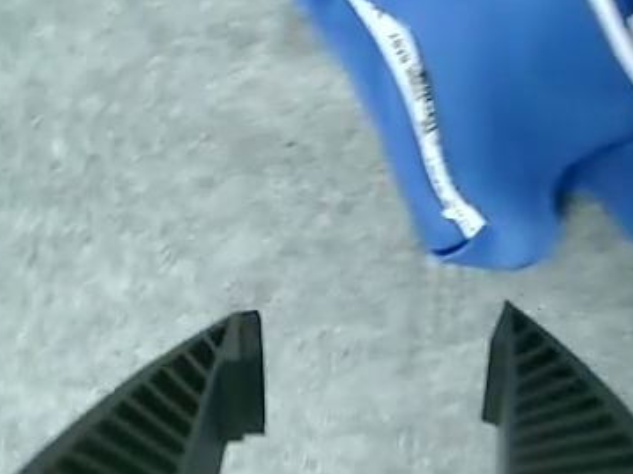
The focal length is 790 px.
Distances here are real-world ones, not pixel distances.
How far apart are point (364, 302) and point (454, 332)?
0.104 feet

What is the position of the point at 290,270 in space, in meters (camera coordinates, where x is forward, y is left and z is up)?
(0.279, 0.009, -0.012)

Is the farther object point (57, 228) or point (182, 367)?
point (57, 228)

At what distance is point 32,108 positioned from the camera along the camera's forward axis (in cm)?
29.2

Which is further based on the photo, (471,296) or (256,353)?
(471,296)

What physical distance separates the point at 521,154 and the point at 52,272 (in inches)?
6.81

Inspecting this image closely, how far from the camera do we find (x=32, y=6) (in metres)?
0.289

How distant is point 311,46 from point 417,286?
0.090 meters

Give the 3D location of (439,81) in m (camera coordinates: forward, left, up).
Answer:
(0.237, -0.037, 0.047)

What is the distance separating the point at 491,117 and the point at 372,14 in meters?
0.052

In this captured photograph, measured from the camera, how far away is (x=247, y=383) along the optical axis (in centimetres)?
12.3

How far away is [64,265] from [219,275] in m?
0.059

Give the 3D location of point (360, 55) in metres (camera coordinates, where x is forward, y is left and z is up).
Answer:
(0.258, -0.014, 0.059)

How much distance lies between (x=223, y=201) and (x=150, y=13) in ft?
0.239

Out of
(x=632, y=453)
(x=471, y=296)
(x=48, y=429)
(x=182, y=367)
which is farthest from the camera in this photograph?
(x=48, y=429)

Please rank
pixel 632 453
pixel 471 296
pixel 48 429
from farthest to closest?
pixel 48 429 → pixel 471 296 → pixel 632 453

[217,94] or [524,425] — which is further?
[217,94]

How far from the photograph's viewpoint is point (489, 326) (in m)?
0.269

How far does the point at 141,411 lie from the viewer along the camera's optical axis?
10.6 centimetres

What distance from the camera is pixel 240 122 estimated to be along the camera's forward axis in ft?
0.915

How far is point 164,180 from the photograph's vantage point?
0.934ft

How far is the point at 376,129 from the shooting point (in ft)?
0.889

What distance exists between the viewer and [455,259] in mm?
260
